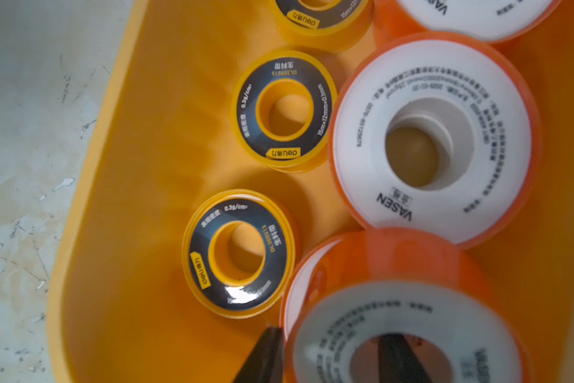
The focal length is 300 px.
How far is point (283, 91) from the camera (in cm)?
15.3
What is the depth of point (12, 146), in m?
0.183
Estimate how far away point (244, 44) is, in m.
0.157
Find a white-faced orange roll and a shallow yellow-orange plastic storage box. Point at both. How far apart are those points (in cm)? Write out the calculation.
White-faced orange roll: pixel (395, 279), depth ≈ 7.4 cm
Shallow yellow-orange plastic storage box: pixel (146, 356), depth ≈ 11.5 cm
Difference across the image ≈ 9.6 cm
Depth difference = 11.5 - 7.4 = 4.1 cm
Distance = √(difference across the image² + depth difference²) = √(9.6² + 4.1²) = 10.4 cm
